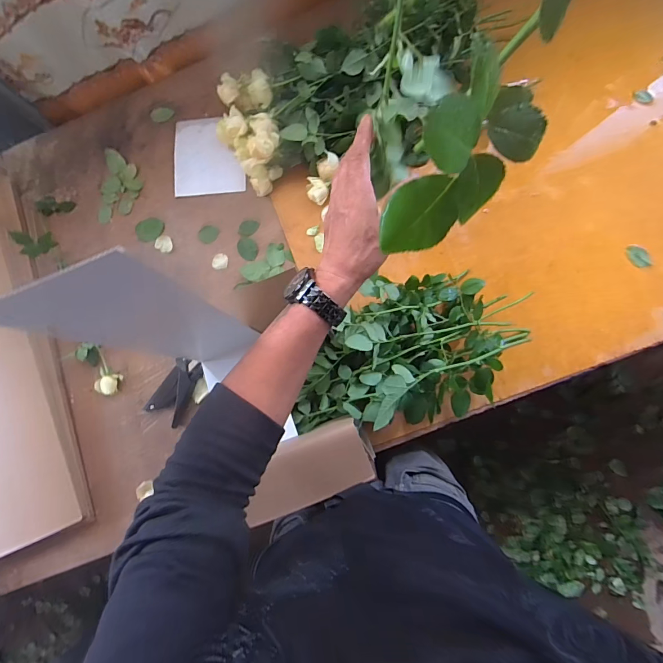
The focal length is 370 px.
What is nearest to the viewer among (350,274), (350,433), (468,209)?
(468,209)

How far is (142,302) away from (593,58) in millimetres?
1290

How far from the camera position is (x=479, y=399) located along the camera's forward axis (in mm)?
667

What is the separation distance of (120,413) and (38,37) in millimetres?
726

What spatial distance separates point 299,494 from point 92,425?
1.558 feet

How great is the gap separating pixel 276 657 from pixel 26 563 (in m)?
0.742

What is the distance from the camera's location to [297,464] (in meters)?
0.492

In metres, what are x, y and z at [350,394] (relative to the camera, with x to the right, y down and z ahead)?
(0.028, 0.100, 0.609)

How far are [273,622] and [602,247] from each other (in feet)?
2.460

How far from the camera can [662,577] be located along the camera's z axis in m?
1.307

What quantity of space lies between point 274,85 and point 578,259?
645 millimetres

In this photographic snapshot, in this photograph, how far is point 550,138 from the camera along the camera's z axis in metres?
1.199

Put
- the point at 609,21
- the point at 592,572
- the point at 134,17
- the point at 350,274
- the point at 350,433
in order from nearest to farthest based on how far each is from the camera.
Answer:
the point at 350,274
the point at 350,433
the point at 134,17
the point at 609,21
the point at 592,572

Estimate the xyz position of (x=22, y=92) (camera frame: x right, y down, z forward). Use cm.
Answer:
(-64.5, -49.7, 68.3)

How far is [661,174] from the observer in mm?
668

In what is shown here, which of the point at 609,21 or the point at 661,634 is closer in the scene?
the point at 609,21

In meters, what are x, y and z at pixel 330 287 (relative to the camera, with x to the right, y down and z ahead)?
(-0.003, -0.043, 0.346)

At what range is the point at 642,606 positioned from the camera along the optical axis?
1304 millimetres

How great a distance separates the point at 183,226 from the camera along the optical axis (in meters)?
0.727

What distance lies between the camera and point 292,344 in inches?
13.28

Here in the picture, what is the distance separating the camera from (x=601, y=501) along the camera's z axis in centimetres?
130.0

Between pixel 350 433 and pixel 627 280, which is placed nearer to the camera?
pixel 350 433

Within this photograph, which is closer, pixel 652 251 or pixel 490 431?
pixel 652 251
